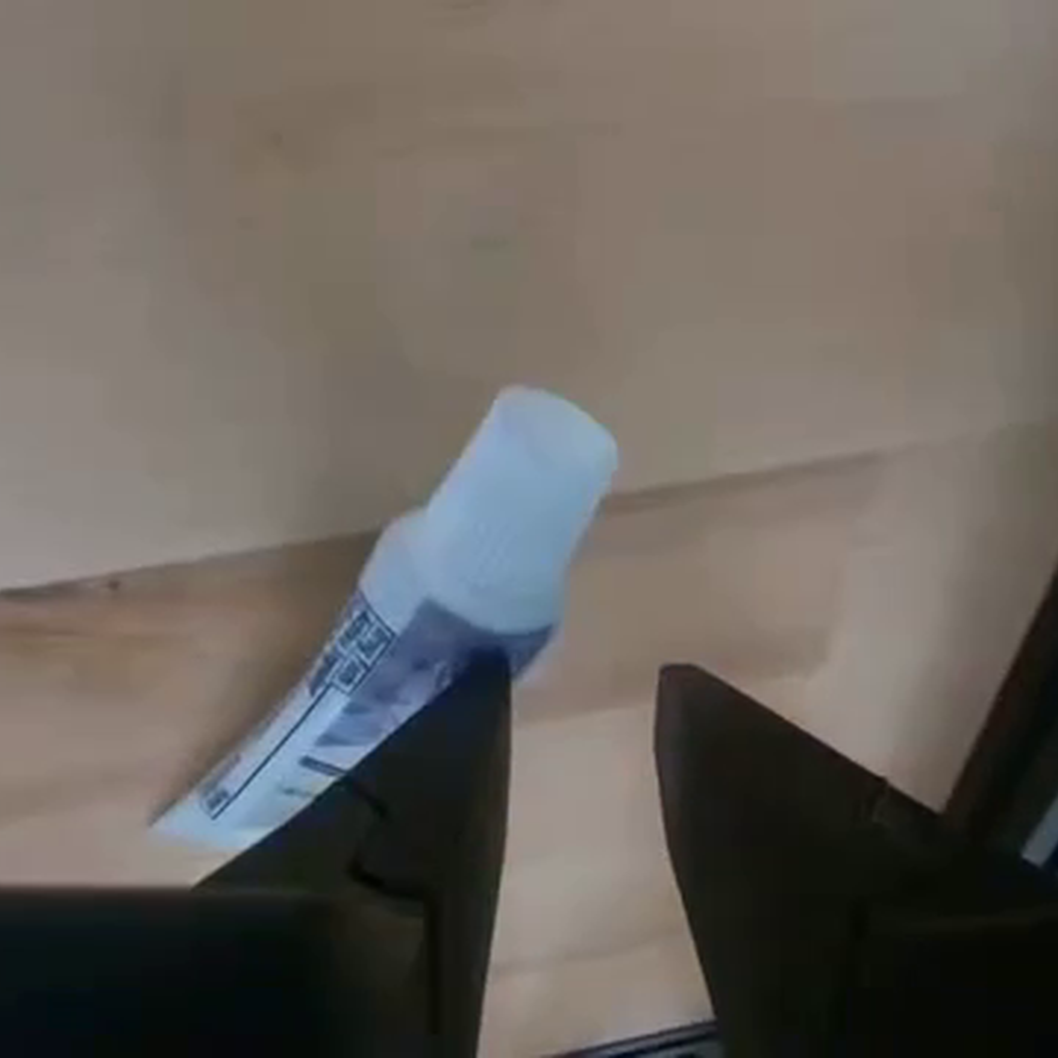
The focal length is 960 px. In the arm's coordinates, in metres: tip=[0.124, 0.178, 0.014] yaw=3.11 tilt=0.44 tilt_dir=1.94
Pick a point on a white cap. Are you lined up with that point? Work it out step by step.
White cap: at (524, 486)
Spot straight below the gripper: (546, 518)
Gap right in the image ≈ -0.006 m
Gap up in the image ≈ 0.017 m
Image right, in the arm's axes = (cos(yaw), sin(yaw)) = (cos(3.11), sin(3.11)) = (-1.000, 0.032)
Image up, in the arm's axes = (-sin(yaw), cos(yaw)) = (-0.032, -1.000)
Move = gap right * image right + gap up * image up = -0.006 * (-1.000, 0.032) + 0.017 * (-0.032, -1.000) = (0.005, -0.017) m
New position = tip + move = (0.124, 0.178) + (0.005, -0.017) = (0.129, 0.161) m
Distance to move = sqrt(0.005^2 + (-0.017)^2) = 0.018 m
Lined up (within 0.02 m)? 0.018 < 0.02, so yes
